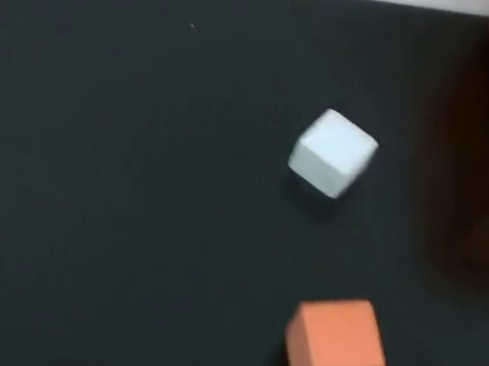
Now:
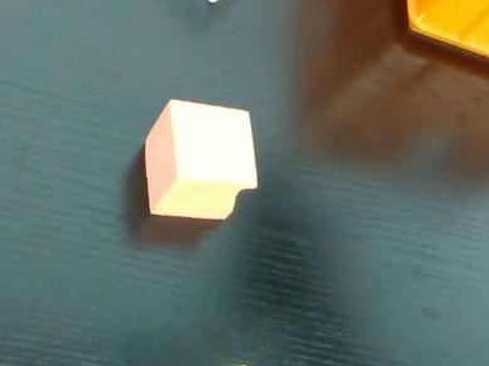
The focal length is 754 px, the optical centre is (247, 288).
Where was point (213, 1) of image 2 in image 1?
[334, 198]
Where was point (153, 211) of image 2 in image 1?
out of view
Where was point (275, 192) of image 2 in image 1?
[405, 358]
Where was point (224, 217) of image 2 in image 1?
out of view
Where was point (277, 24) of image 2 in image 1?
[392, 202]
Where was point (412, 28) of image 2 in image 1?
out of view
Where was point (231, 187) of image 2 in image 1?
out of view
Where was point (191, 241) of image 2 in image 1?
out of view
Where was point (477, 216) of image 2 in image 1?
out of view
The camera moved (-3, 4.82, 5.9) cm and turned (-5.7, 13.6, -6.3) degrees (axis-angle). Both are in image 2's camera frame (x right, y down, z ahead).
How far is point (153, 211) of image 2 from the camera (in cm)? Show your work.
Match in image 1: out of view, so can't triangulate
Estimated depth ~ 34.1 cm
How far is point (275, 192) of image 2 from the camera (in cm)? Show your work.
Match in image 1: (405, 358)
Lens distortion: small
With the camera's turn undone = (405, 358) rotated by (5.7, -13.6, 6.3) degrees = (219, 289)
Parallax in y = 289 - 192 = 97 px
Pixels from centre = 289 - 288 = 1 px
Depth = (focal length * move down - pixels from centre * move ahead) / parallax = (754 * 4.82 - 1 * 5.9) / 97 = (3634.28 - 5.9) / 97 = 3628.38 / 97 = 37.4 cm
